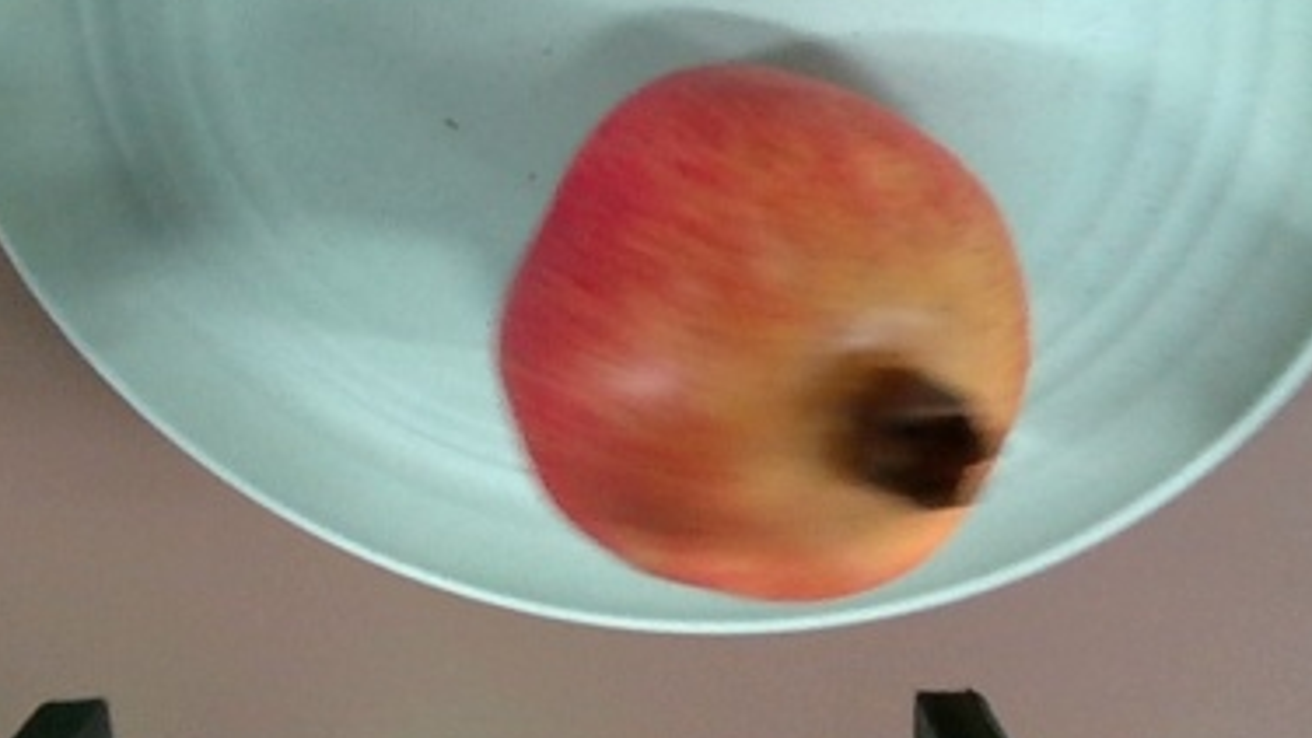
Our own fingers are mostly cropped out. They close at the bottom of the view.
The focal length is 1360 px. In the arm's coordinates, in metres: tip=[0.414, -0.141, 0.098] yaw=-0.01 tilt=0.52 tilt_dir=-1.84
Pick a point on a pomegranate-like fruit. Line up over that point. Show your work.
Pomegranate-like fruit: at (771, 337)
Spot straight below the gripper: (567, 493)
Gap right in the image: about 0.028 m
Gap up in the image: about 0.030 m
Image right, in the arm's axes = (cos(yaw), sin(yaw)) = (cos(-0.01), sin(-0.01)) = (1.000, -0.010)
Image up, in the arm's axes = (-sin(yaw), cos(yaw)) = (0.010, 1.000)
Move = gap right * image right + gap up * image up = 0.028 * (1.000, -0.010) + 0.030 * (0.010, 1.000) = (0.028, 0.030) m
Goal = tip + move = (0.414, -0.141) + (0.028, 0.030) = (0.442, -0.111) m
Length of the move = sqrt(0.028^2 + 0.030^2) = 0.041 m
Lined up before moving (within 0.02 m)? 0.041 >= 0.02, so no
